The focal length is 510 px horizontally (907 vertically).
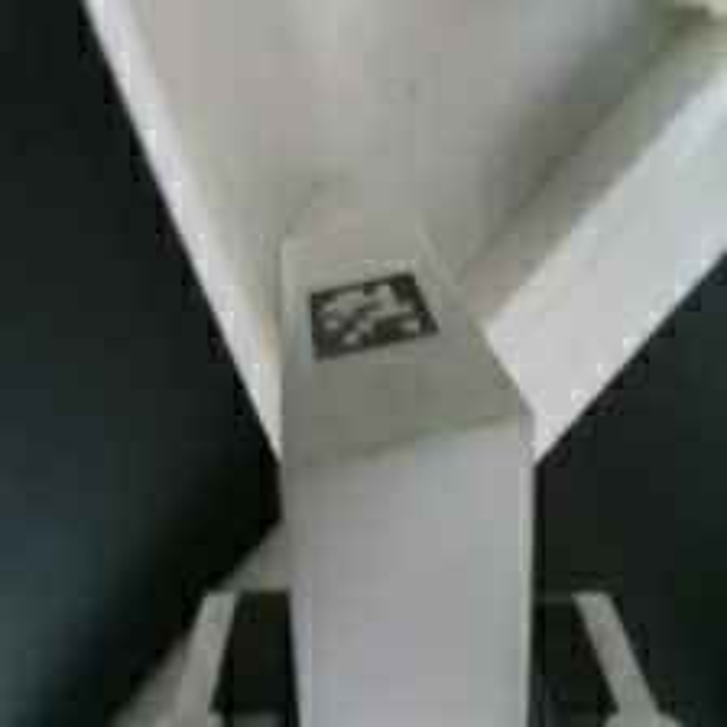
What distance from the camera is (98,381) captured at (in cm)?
14.2

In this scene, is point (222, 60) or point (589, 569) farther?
point (589, 569)

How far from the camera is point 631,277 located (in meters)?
0.130

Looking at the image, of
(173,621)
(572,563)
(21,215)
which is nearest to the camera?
(21,215)

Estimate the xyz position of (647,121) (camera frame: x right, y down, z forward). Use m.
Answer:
(0.071, -0.034, 0.131)

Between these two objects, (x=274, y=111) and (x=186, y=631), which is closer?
(x=274, y=111)

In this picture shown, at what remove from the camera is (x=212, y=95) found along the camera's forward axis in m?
0.133

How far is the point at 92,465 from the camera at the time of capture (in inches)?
5.71

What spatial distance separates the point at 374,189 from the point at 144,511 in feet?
0.278

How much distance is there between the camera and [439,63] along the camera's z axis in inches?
5.56

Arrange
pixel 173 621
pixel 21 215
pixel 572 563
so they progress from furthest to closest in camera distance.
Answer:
pixel 572 563 → pixel 173 621 → pixel 21 215

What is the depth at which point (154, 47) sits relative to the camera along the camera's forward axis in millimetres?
130

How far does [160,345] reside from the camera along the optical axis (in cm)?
14.3

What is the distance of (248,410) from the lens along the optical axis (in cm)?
14.9

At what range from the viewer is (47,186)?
13.1 cm

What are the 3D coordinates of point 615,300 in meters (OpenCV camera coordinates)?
(0.062, -0.008, 0.130)

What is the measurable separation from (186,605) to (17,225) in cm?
7.5

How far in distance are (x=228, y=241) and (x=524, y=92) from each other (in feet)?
0.280

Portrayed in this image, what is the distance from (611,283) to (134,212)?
124mm

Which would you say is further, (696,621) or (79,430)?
(696,621)

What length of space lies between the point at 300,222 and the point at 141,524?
0.224 ft

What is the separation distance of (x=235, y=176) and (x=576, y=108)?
0.098 m

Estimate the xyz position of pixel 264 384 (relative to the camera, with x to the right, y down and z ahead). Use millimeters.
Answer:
(-25, 4, 122)
